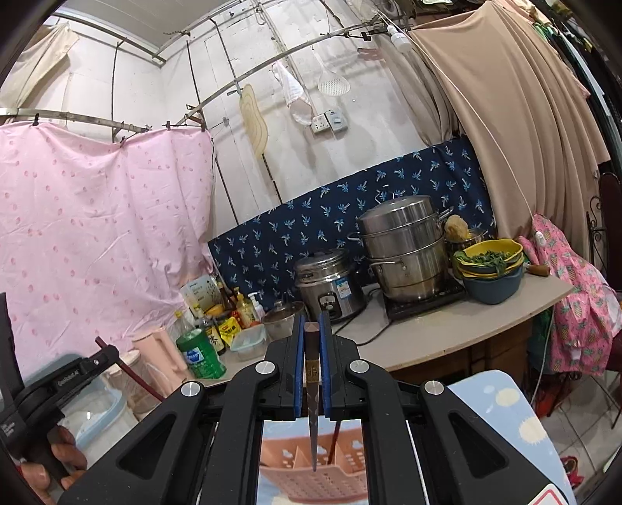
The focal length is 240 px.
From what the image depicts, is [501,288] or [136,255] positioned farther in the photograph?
[136,255]

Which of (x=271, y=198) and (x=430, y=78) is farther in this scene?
(x=271, y=198)

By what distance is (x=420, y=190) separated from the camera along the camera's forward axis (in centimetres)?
99.1

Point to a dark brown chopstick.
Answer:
[312,389]

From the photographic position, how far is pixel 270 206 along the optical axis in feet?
4.148

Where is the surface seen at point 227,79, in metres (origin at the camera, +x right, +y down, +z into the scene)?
(-0.541, -1.152, 1.130)

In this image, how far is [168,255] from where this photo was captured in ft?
3.261

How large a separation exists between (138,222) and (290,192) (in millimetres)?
784

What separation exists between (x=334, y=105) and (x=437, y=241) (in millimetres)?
890

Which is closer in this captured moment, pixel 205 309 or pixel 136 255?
pixel 136 255

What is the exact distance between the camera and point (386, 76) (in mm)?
982

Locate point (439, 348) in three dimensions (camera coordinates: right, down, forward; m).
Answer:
(0.328, 0.227, 0.536)

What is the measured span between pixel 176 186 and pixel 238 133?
0.476 metres

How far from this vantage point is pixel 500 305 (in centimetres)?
55.7

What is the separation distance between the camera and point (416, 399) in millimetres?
64

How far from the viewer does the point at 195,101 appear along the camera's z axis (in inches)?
46.91

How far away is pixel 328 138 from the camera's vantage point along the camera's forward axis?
1126mm

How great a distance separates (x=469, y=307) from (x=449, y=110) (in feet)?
2.911

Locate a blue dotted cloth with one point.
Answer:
(501, 408)
